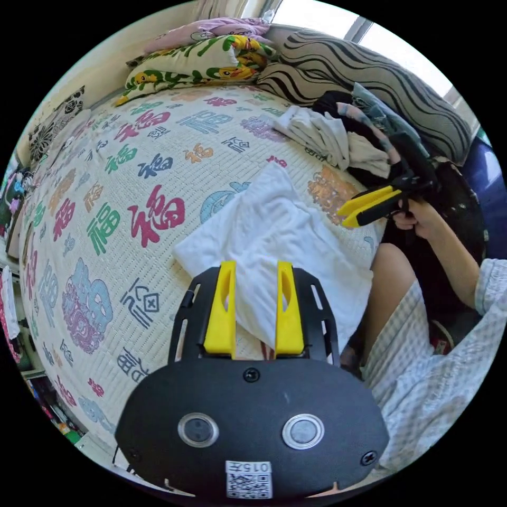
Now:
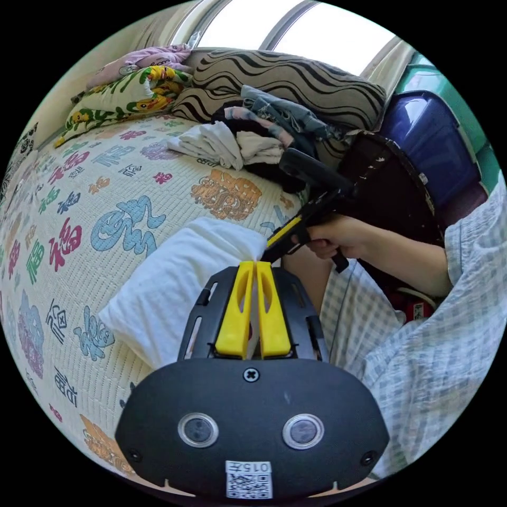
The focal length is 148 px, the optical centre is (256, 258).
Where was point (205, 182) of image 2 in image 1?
[318, 180]
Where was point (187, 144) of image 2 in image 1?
[297, 130]
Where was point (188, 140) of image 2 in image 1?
[299, 126]
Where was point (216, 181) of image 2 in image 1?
[328, 181]
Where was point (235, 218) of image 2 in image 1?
[346, 227]
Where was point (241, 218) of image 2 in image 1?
[350, 228]
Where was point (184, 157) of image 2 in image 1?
[292, 142]
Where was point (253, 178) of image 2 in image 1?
[355, 184]
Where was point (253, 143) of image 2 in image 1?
[365, 151]
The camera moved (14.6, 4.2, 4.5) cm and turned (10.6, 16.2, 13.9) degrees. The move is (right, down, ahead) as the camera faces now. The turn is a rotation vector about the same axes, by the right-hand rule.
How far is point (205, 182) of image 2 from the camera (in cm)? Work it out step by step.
In image 1: (318, 180)
Lens distortion: too large to triangulate
Depth ≈ 34.1 cm
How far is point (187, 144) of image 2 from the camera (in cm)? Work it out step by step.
In image 1: (297, 130)
Lens distortion: too large to triangulate
Depth ≈ 34.9 cm
